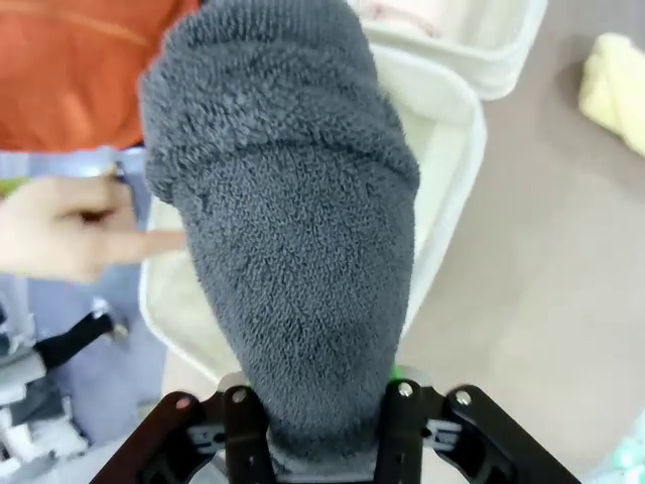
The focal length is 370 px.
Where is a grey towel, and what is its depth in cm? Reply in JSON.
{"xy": [293, 232], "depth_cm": 8.2}
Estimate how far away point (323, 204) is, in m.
0.082
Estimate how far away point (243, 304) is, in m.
0.088
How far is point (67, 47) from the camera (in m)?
0.325
